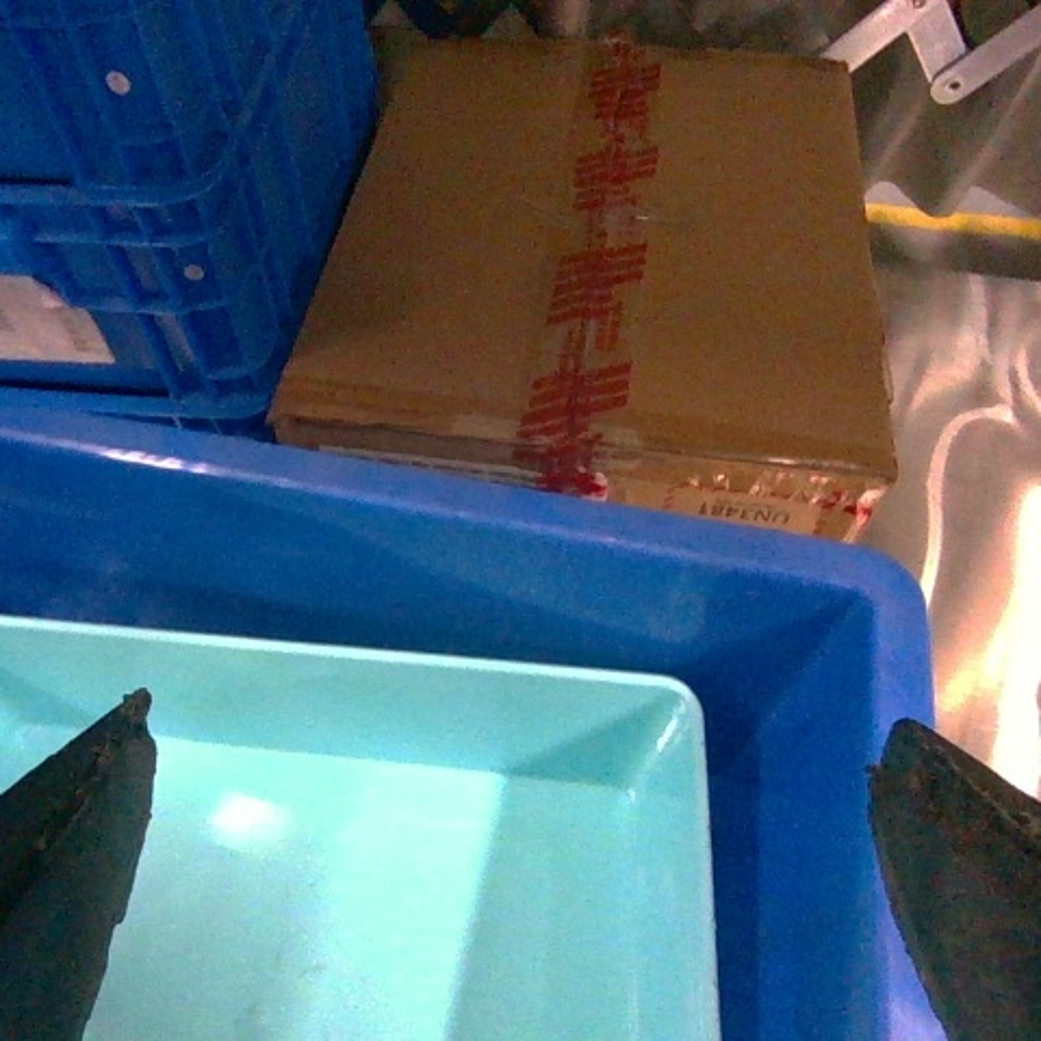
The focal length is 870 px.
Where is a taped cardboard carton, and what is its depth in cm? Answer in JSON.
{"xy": [619, 239], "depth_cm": 62.6}
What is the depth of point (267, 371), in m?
0.553
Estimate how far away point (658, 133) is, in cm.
69.1
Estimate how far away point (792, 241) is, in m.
0.620
